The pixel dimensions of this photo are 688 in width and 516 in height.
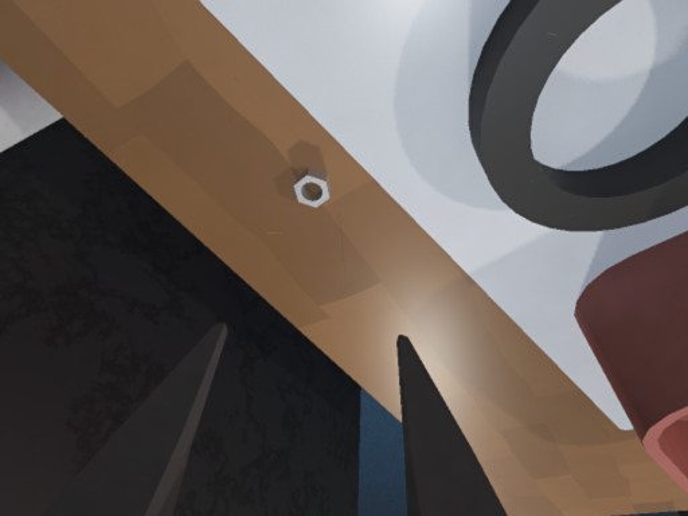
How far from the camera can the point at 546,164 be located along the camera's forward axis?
0.167 meters

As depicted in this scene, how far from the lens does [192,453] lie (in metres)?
0.471

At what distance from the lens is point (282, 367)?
69.0 cm

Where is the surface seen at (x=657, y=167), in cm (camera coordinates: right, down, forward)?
(13.3, -3.8, 15.0)

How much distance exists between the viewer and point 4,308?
0.359 meters

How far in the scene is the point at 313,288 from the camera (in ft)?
0.767

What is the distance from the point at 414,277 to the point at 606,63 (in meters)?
0.134

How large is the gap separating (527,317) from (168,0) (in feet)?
0.844

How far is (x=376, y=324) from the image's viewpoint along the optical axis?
255 mm

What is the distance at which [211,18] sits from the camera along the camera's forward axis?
0.136m

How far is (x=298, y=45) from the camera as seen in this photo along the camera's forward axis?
140mm

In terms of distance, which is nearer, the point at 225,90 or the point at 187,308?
the point at 225,90

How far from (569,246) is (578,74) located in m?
0.093

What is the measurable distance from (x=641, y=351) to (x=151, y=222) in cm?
59.3

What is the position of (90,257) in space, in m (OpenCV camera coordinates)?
(-0.322, -0.001, 0.452)

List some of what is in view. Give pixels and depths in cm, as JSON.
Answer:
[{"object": "nut", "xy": [309, 195], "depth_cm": 18.2}]

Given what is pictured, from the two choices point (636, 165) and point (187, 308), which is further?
point (187, 308)

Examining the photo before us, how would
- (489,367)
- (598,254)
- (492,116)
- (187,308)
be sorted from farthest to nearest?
(187,308) > (489,367) > (598,254) > (492,116)
